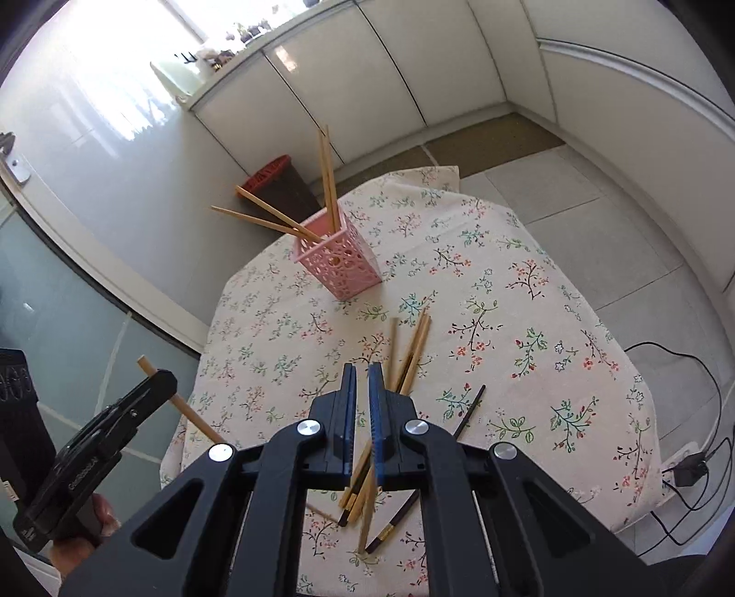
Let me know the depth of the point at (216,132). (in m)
Maybe 0.946 m.

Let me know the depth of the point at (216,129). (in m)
Maybe 0.937 m.

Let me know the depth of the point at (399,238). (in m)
Maybe 0.425 m.

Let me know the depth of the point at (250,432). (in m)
Maybe 0.349 m.

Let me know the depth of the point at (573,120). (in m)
Maybe 0.529 m.

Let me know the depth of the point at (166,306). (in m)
Maybe 0.506 m.

